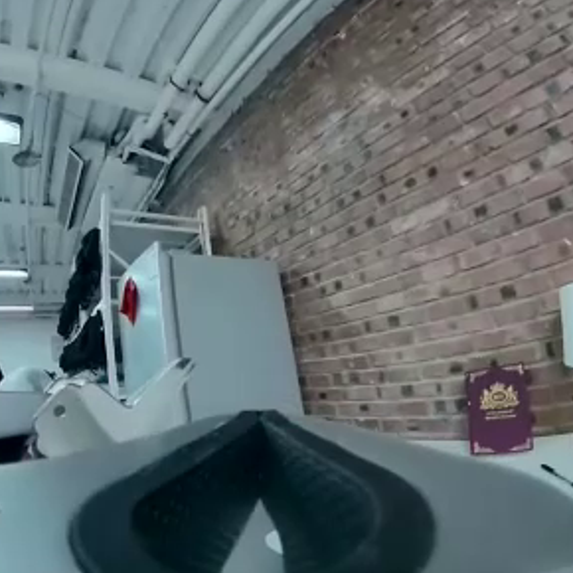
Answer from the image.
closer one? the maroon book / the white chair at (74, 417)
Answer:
The white chair.
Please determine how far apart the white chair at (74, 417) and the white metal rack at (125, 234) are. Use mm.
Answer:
Approx. 1542mm.
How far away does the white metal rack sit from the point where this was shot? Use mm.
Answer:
Approx. 1555mm.
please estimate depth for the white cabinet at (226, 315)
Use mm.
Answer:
Approx. 1029mm.
